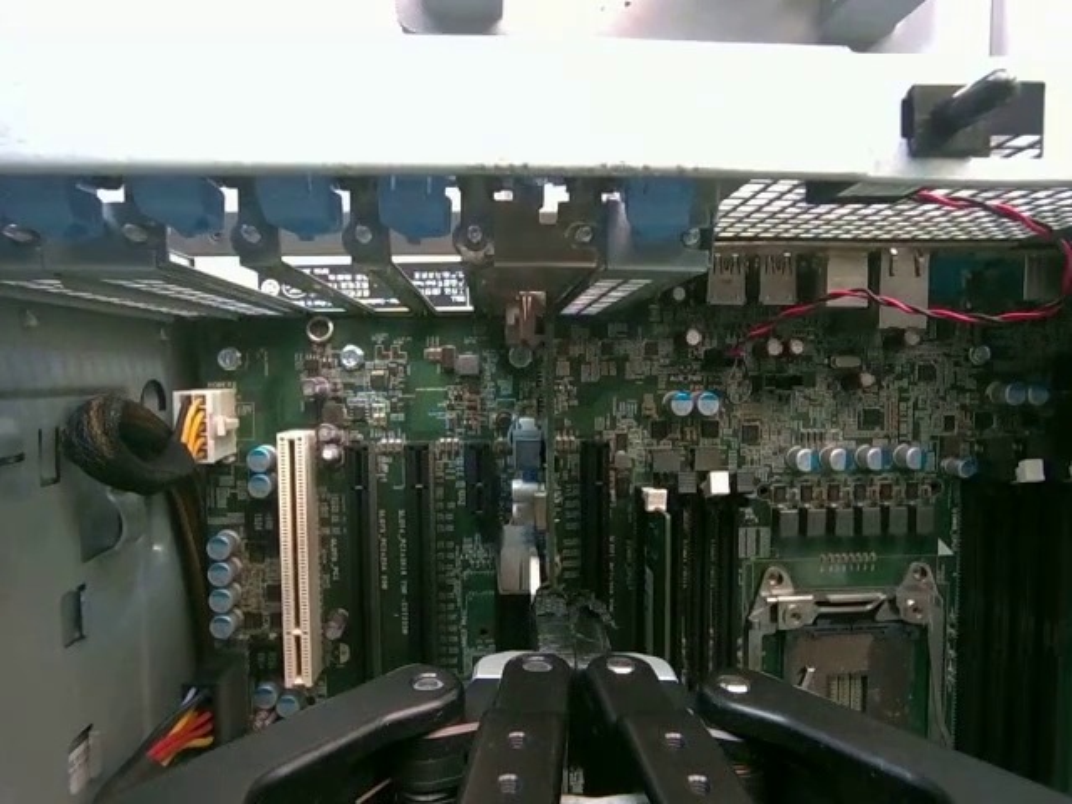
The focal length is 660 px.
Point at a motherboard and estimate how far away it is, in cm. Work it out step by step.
Position in the image: (739, 498)
Edges: (208, 484), (960, 502)
Size in pixels = √((960 − 208)² + (502 − 484)²) = 752 px
True size ≈ 27.4 cm
Depth = focal length × true size ÷ size in pixels = 660 × 27.4 ÷ 752 = 24.0 cm
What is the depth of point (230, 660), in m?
0.221
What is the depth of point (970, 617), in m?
0.247
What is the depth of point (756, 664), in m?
0.241
